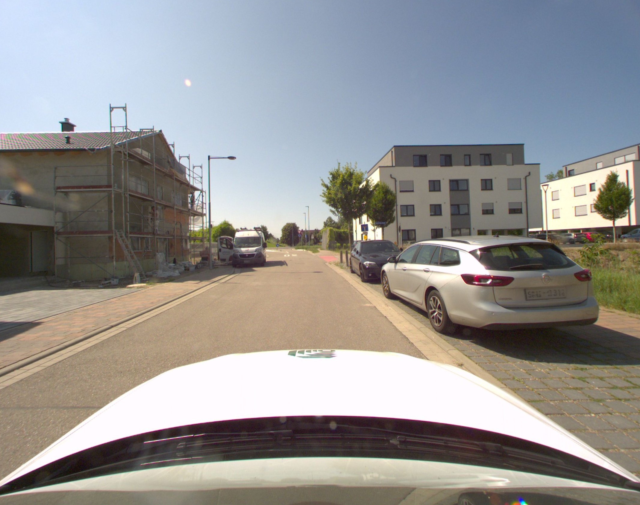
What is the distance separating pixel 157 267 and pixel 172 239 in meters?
2.90

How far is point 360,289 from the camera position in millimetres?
9134

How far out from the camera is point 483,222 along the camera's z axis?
34870 mm

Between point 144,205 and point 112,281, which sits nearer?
point 112,281

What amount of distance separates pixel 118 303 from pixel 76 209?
9.41m

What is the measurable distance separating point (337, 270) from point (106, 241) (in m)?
11.3

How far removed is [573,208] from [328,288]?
2026 inches

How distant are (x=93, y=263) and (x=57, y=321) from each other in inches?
384

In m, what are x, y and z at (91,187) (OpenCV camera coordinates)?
(-10.13, -2.85, 12.31)

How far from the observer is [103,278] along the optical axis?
13268 mm

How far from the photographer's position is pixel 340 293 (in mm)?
8344

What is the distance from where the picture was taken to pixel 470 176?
34591mm

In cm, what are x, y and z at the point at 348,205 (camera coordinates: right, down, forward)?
(165, -268, 1676)

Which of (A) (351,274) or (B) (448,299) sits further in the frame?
(A) (351,274)

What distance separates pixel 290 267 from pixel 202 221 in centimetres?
1091

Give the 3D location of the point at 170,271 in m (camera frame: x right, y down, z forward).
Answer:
(-7.81, 0.98, 14.84)

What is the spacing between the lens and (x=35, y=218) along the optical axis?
11.7 metres

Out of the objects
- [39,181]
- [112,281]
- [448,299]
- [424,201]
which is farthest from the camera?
[424,201]

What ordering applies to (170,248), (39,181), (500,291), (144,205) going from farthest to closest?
(170,248) > (144,205) > (39,181) > (500,291)

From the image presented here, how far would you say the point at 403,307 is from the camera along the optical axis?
6456 mm

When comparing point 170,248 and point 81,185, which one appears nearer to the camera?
point 81,185

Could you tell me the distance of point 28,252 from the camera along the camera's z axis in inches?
522

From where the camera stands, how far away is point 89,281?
1313cm
